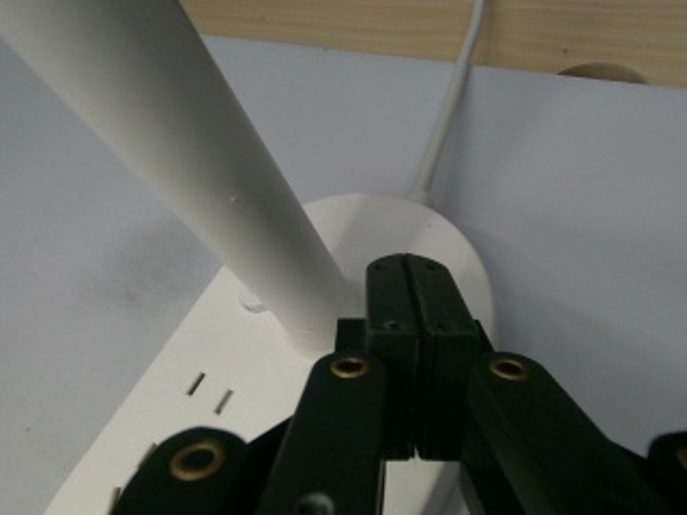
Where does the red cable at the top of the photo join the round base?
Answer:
The cable is white, not red, and it joins the back edge of the round base.
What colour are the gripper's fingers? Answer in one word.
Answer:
Black
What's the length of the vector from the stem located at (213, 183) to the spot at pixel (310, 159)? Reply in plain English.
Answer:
About 147 millimetres apart.
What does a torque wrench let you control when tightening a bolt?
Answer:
How much twisting force is applied
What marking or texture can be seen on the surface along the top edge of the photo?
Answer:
Light wood grain
